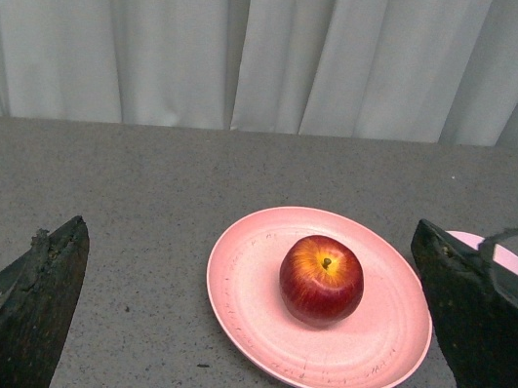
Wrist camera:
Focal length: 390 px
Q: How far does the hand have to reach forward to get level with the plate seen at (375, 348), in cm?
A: 15 cm.
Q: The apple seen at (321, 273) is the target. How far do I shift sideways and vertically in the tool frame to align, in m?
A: Right by 0.09 m, then down by 0.20 m.
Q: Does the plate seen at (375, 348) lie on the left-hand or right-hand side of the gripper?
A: Right.
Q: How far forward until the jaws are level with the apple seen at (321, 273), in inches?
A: 7 in.
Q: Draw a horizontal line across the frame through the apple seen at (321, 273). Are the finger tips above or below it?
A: Above.
